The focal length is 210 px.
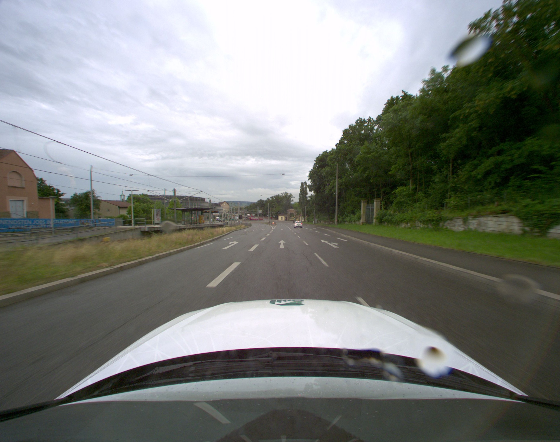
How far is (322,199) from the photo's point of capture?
165ft

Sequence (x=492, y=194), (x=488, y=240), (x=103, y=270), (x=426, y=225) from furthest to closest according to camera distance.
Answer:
1. (x=426, y=225)
2. (x=492, y=194)
3. (x=488, y=240)
4. (x=103, y=270)

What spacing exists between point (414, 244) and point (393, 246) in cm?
152

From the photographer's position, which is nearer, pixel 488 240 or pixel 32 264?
pixel 32 264

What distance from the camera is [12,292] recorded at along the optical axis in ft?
14.2

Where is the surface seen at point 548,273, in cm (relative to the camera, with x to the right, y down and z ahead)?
(650, 132, 515)

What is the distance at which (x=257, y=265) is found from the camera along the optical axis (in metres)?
7.41

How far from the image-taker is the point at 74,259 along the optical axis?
7.33m

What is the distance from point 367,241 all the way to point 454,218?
6688 mm

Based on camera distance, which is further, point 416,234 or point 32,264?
point 416,234

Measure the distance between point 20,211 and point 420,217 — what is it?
195 ft

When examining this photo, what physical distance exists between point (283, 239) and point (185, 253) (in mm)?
8522

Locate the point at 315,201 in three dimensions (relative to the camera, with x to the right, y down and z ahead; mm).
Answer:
(7879, -4371, 51986)

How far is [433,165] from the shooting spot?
22.0 meters

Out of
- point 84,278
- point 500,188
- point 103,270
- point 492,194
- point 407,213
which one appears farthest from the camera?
point 407,213

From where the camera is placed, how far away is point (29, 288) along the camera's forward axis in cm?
477

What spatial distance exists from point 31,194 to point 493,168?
6481 cm

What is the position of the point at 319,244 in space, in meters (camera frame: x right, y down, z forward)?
(2.27, 1.59, 13.46)

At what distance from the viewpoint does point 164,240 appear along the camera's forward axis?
12590 millimetres

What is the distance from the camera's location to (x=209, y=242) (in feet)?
53.0

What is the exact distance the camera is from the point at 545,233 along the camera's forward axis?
9.70 m

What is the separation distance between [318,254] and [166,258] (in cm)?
674
